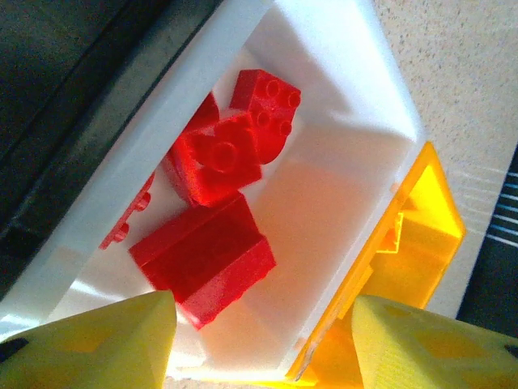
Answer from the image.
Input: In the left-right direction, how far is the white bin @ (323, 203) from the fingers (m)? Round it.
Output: Right by 0.03m
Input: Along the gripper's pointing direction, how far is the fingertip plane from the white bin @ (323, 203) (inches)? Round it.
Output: 3in
